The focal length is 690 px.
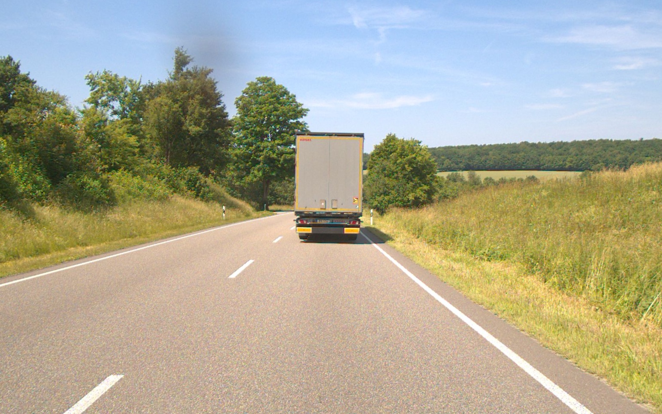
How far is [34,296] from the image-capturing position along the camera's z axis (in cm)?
1088

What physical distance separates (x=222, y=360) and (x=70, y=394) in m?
1.65

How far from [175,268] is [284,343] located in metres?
8.58

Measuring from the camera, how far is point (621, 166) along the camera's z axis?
88.5 ft

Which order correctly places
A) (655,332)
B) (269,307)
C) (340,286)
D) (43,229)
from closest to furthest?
(655,332) < (269,307) < (340,286) < (43,229)

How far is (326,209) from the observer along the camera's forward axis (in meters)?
24.9

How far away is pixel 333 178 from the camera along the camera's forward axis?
24.9 meters

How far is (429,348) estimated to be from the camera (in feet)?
24.4

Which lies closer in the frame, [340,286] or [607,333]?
[607,333]

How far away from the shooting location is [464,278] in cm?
1352

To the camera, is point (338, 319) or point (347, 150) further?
point (347, 150)

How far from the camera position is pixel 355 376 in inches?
238

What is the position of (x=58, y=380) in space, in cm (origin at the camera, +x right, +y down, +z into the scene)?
(-233, 141, 593)

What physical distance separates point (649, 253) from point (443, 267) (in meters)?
5.81

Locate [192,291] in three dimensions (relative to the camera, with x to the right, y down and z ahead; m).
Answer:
(-2.37, 1.38, 11.84)

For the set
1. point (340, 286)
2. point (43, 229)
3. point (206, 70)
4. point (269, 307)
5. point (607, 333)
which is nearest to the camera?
point (607, 333)

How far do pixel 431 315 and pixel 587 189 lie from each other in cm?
1876

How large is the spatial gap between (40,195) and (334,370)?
2466 centimetres

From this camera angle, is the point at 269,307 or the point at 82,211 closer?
the point at 269,307

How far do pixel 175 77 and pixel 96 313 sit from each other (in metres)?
60.6

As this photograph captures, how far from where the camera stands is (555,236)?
14.5m

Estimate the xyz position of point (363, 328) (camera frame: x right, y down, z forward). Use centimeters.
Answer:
(40, 142, 846)

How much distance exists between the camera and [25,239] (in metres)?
19.0
